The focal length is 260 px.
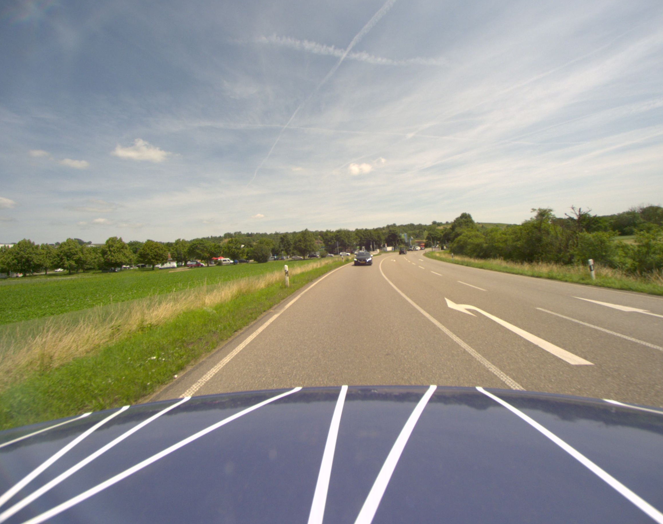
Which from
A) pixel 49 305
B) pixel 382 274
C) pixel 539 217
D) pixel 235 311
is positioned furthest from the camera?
pixel 539 217

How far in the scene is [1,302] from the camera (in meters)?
24.6

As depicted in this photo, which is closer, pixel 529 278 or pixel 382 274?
pixel 529 278

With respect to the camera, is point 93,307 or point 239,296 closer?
point 239,296

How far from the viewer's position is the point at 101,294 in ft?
84.5

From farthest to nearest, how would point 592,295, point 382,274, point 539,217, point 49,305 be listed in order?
point 539,217, point 49,305, point 382,274, point 592,295

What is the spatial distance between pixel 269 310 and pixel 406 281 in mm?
8138

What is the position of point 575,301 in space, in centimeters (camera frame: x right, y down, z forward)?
(715, 115, 729)

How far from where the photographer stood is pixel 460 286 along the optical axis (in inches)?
440

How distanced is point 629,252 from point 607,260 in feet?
8.38

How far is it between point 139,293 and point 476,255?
4193 cm

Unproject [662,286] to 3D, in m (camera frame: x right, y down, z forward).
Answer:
(12.15, 0.88, 8.96)

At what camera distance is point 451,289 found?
1046cm

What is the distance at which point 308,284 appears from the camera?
1336 centimetres

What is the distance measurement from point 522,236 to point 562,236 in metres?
3.76

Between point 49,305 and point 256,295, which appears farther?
point 49,305

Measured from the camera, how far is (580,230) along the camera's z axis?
18799 millimetres

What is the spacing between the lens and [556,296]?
323 inches

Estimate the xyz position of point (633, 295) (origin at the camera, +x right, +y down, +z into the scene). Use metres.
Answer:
(9.72, 1.07, 7.90)

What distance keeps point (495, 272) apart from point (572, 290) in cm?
829

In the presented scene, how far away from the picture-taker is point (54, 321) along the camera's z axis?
43.2ft

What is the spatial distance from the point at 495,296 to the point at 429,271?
10.8m

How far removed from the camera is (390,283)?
1296cm
